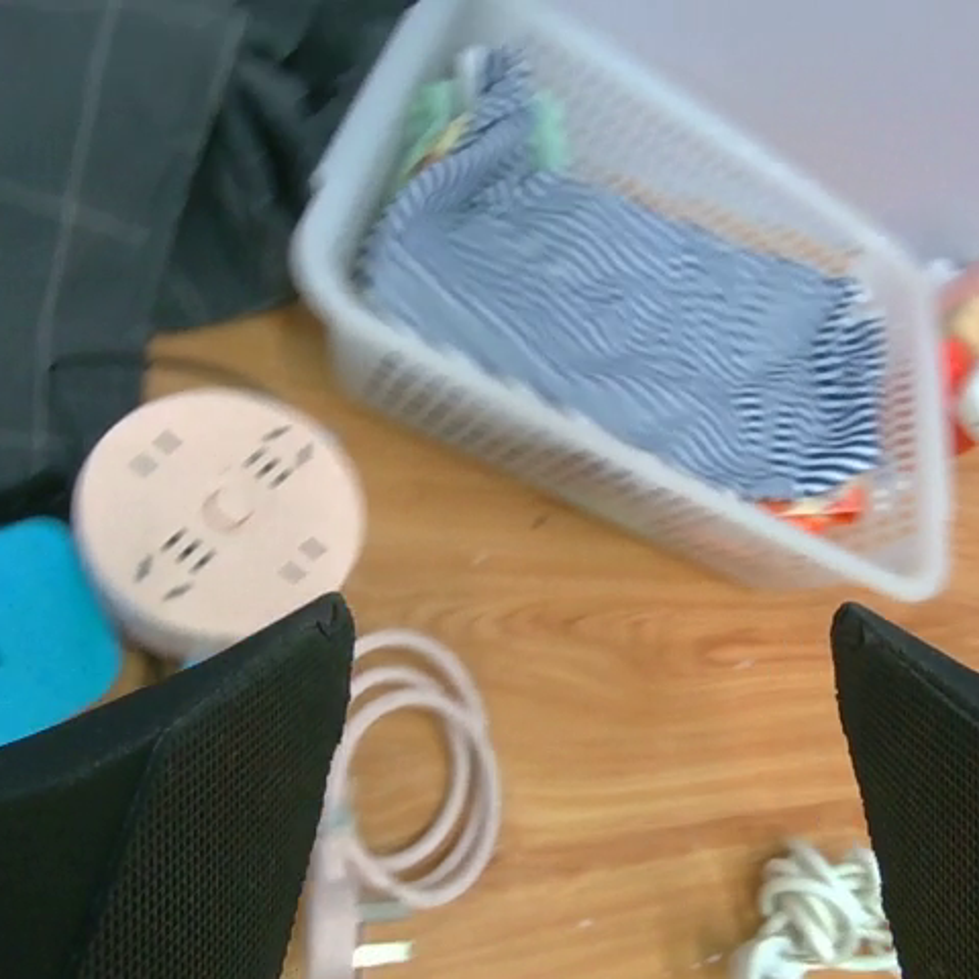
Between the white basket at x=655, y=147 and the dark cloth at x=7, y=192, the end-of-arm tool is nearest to the dark cloth.
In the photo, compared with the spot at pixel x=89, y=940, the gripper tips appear higher.
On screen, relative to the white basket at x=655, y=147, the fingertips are lower.
